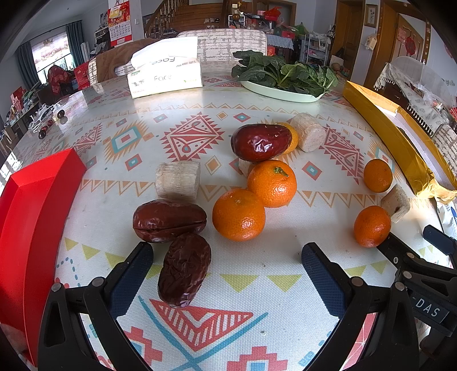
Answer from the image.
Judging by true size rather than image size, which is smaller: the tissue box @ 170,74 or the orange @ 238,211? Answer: The orange.
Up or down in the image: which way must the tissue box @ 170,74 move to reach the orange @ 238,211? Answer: Down.
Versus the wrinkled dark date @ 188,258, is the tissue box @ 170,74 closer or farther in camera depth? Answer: Farther.
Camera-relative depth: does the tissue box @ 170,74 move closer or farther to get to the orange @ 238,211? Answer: Closer.
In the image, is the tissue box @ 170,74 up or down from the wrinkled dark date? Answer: Up.
